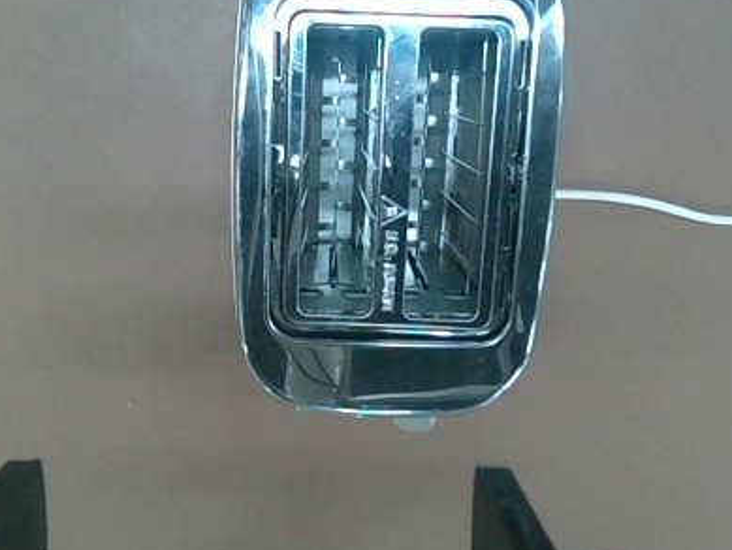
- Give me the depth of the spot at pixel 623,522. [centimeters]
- around 61.3cm
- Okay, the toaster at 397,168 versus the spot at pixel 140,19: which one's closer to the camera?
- the toaster at 397,168
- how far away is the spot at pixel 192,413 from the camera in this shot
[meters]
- around 0.568m
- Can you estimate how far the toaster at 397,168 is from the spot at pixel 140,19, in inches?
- around 10.2in
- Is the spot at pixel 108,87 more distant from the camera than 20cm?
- yes
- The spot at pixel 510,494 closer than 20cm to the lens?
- yes
